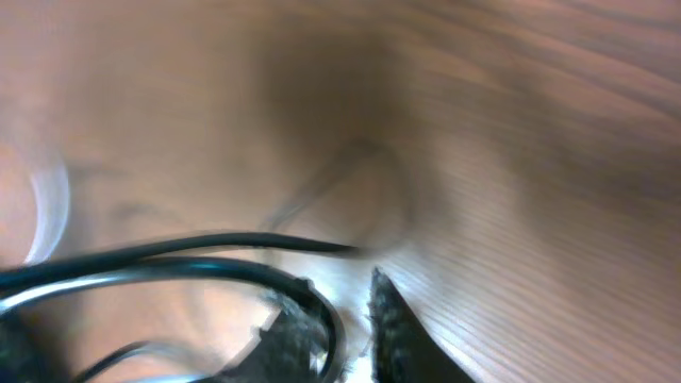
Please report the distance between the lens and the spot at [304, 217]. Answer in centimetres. 23.4 centimetres
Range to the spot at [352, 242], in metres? 0.219 metres
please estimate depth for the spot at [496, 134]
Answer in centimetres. 19.0 centimetres
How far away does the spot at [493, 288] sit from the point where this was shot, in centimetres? 18.4 centimetres
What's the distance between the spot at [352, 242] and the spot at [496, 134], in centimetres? 10.5 centimetres
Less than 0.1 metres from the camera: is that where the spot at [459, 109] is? Nope
